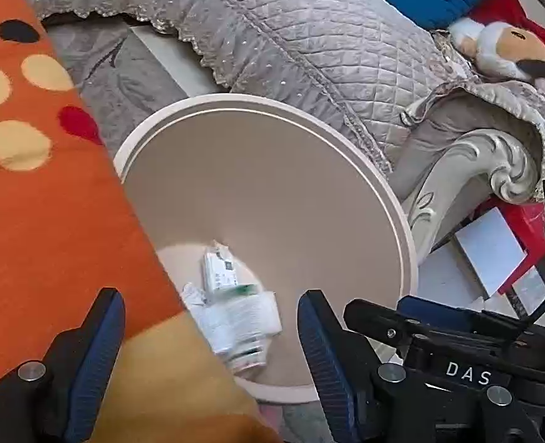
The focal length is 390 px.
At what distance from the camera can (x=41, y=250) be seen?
13.5 cm

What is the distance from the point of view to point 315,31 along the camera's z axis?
2.186 feet

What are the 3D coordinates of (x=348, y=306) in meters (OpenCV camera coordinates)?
(0.046, 0.051, 0.225)

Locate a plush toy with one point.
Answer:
[510, 49]

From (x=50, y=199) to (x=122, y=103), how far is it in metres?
0.800

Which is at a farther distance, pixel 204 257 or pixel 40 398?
pixel 204 257

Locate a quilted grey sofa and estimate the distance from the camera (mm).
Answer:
[279, 5], 704 mm

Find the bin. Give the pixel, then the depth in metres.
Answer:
[341, 149], 0.373 metres

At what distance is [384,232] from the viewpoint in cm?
36.1

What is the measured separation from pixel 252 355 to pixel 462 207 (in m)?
0.532

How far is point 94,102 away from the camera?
81.8cm

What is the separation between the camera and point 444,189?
0.617m

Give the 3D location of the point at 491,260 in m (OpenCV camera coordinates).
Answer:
(0.529, 0.096, 0.813)

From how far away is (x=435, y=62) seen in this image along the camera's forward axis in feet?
2.328

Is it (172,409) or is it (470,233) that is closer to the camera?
(172,409)

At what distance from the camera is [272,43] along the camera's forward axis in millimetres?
736

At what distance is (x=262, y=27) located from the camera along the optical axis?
0.742 m

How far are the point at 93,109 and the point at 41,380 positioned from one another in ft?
2.879

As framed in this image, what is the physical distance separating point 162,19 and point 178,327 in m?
1.081

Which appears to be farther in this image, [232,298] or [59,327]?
[232,298]
